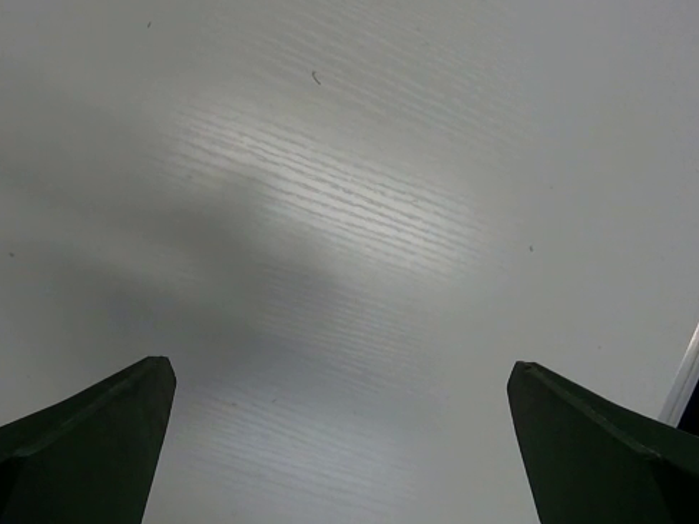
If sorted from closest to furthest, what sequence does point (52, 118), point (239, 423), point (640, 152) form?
point (52, 118) → point (239, 423) → point (640, 152)

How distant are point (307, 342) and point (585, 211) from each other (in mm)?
158

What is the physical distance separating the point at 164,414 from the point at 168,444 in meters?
0.14

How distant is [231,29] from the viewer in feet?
0.82

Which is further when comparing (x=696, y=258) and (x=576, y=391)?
(x=696, y=258)

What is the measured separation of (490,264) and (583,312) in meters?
0.06

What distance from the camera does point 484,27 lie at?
0.27 metres

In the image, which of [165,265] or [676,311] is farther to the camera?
[676,311]

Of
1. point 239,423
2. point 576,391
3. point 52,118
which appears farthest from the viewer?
point 239,423

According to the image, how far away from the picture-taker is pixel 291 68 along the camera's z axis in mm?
258

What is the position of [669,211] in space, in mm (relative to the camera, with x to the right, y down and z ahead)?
(172, -27, 303)

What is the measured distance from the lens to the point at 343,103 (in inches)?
10.38

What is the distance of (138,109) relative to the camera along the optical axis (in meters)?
0.25

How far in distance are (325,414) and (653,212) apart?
20.4 centimetres

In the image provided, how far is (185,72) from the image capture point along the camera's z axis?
249mm

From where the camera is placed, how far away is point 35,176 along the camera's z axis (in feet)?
0.80

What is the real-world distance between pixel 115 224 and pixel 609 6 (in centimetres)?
25.8

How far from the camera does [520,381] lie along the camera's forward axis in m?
0.14

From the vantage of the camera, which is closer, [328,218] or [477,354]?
[328,218]

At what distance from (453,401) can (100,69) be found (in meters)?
0.23

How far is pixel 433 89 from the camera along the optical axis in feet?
0.89

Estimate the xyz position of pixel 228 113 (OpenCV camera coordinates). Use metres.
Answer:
(-0.054, -0.066, 0.255)

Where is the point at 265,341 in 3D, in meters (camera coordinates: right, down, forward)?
(-0.040, 0.038, 0.271)
